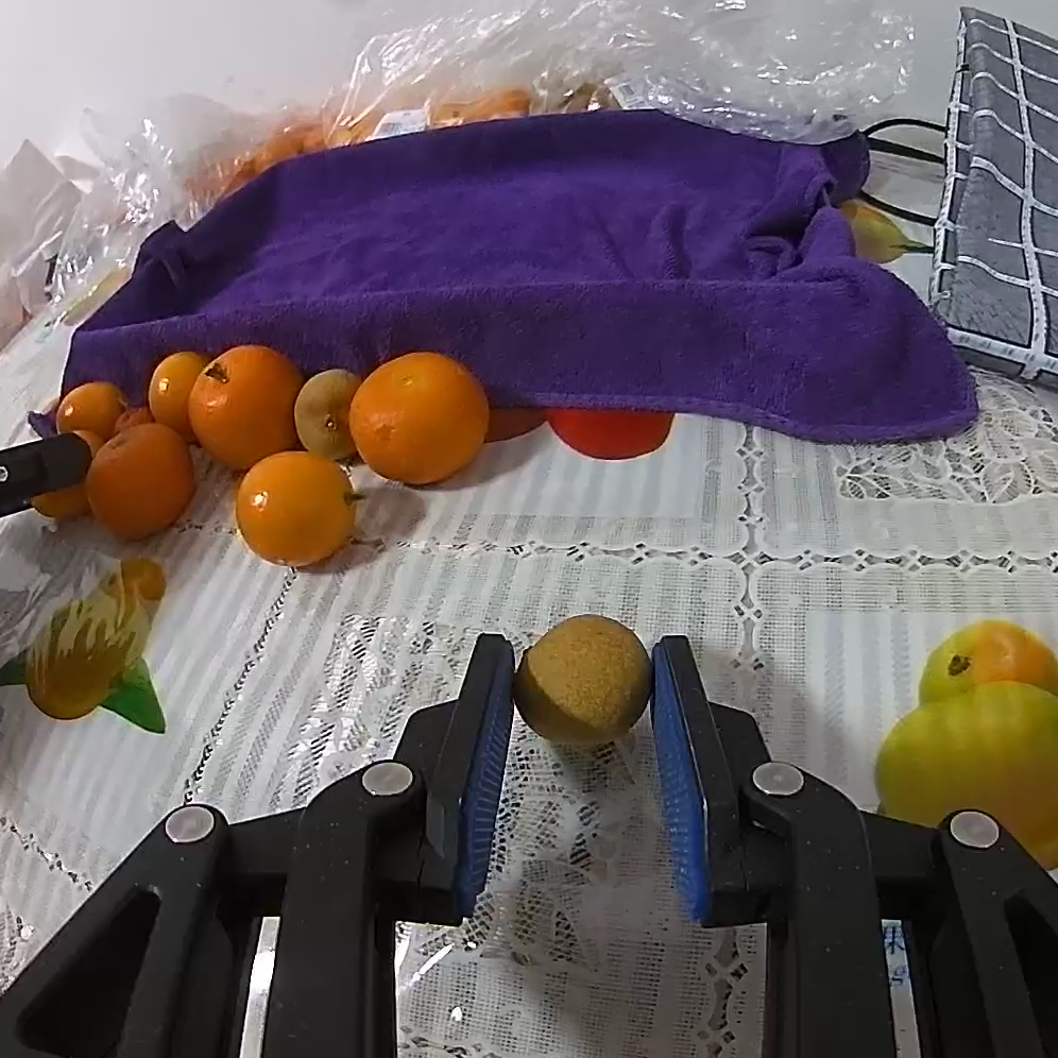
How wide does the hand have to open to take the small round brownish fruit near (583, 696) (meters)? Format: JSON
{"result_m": 0.026}
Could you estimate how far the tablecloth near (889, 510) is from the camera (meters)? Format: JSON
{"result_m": 0.158}
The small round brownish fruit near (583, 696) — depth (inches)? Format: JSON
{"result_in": 4.4}
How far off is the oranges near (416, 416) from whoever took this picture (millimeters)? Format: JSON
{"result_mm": 172}
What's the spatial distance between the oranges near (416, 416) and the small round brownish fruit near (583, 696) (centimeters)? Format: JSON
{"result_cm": 9.4}
